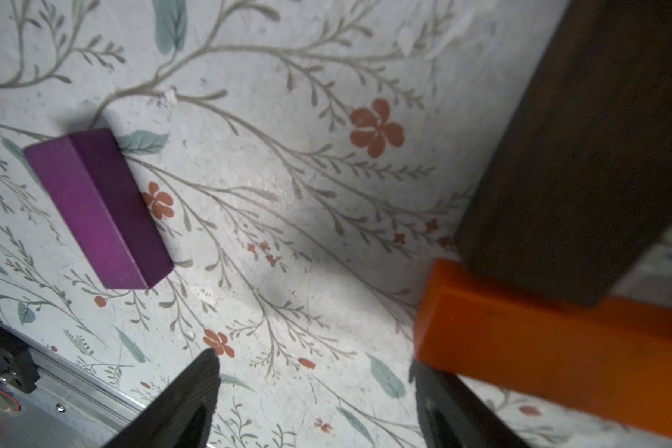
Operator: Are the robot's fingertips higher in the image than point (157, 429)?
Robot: yes
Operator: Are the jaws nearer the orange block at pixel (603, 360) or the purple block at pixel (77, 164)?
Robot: orange block
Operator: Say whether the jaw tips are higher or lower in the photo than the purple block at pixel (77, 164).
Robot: lower
